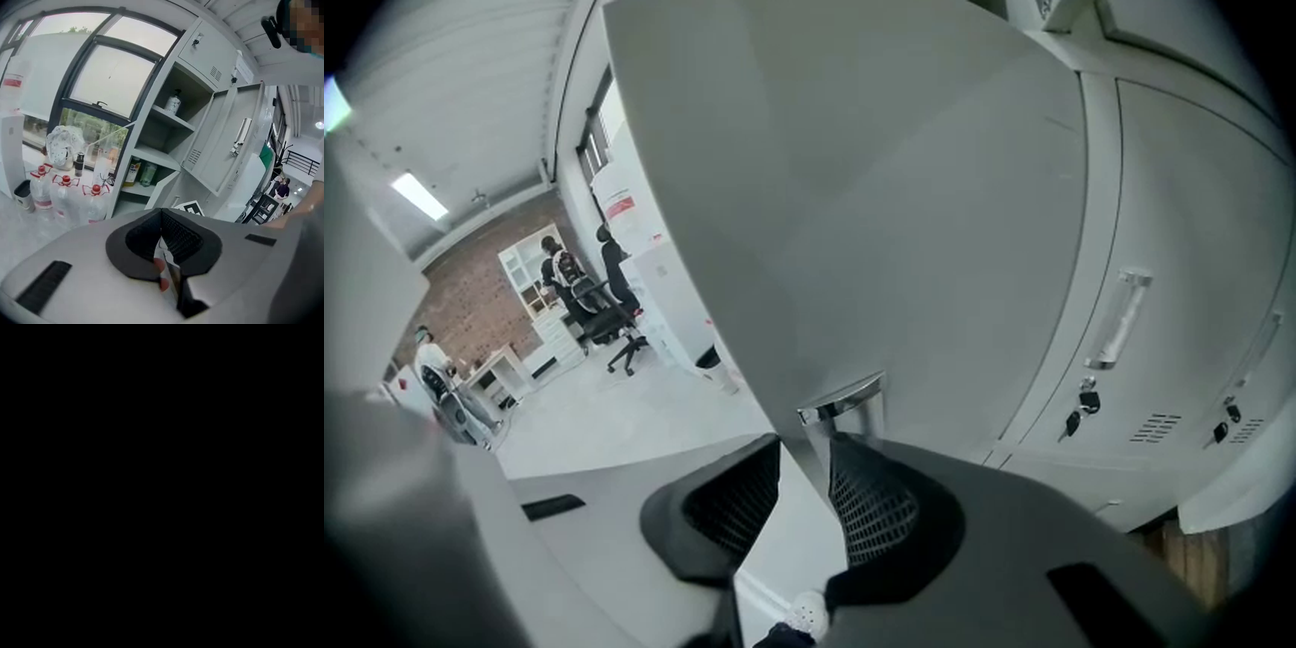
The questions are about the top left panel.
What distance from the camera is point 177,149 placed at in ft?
1.92

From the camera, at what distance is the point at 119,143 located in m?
1.01

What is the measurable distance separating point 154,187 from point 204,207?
1.434 feet

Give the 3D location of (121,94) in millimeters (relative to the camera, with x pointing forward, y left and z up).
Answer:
(828, 421, 716)

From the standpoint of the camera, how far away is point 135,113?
919 millimetres

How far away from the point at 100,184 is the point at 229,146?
99.7cm

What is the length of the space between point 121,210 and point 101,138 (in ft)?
2.67

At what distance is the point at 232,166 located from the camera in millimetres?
243

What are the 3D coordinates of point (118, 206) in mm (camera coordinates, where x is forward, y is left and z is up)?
(592, 305, -312)

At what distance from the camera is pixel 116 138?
987mm

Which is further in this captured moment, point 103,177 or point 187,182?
point 103,177

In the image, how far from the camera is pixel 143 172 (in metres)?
0.58

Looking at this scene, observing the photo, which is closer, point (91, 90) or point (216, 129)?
point (216, 129)

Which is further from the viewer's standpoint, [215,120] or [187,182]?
[187,182]

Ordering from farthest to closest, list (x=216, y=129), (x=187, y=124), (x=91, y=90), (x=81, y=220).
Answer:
1. (x=91, y=90)
2. (x=81, y=220)
3. (x=187, y=124)
4. (x=216, y=129)

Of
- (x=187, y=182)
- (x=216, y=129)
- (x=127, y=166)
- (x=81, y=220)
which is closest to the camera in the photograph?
(x=216, y=129)

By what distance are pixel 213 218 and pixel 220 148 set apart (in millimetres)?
834

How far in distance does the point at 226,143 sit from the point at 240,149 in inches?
2.34

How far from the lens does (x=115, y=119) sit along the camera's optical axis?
0.90 m

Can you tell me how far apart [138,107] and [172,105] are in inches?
23.89

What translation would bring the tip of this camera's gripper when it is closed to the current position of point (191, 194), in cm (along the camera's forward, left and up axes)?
(46.0, -17.9, -15.8)

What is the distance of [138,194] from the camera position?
0.81 m

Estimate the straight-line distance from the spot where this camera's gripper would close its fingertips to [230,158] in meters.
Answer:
0.25

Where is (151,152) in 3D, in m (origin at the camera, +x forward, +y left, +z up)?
(0.483, 0.053, 0.050)

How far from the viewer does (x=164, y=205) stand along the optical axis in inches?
21.14

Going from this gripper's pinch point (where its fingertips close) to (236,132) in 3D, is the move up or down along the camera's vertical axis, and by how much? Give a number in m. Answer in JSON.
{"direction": "up", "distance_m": 0.150}

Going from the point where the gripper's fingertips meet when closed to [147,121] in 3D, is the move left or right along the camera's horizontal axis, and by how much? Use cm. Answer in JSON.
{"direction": "left", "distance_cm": 11.9}
